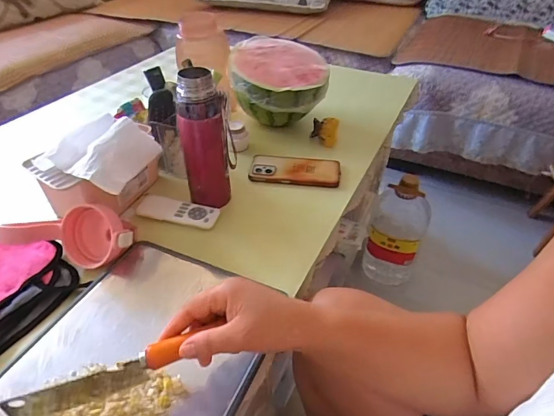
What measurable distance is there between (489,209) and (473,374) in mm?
1228

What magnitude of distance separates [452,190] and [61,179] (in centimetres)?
133.4

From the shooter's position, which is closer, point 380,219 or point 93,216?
point 93,216

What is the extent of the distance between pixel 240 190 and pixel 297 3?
4.431 ft

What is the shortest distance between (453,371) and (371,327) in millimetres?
90

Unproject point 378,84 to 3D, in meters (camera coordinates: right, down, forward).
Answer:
(0.267, -0.324, 0.997)

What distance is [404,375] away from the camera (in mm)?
373

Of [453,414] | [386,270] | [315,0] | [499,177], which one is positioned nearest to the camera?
[453,414]

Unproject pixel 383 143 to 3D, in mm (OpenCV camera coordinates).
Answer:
(230, -140, 823)

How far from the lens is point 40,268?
1.690 ft

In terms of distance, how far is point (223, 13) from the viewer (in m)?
1.713

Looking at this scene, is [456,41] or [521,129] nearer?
[521,129]

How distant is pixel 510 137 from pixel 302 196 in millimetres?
921

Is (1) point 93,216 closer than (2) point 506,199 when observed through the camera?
Yes

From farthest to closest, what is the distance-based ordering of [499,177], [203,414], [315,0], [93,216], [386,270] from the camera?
1. [315,0]
2. [499,177]
3. [386,270]
4. [93,216]
5. [203,414]

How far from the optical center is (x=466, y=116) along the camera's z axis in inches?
49.27

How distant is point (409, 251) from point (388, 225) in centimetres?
14.7

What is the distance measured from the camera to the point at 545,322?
0.295 m

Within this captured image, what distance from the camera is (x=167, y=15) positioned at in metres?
1.818

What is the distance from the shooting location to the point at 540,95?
114.9 cm

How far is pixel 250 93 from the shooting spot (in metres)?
0.720

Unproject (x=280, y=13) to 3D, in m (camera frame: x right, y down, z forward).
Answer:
(0.014, -0.866, 1.691)

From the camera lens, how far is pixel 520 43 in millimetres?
1407
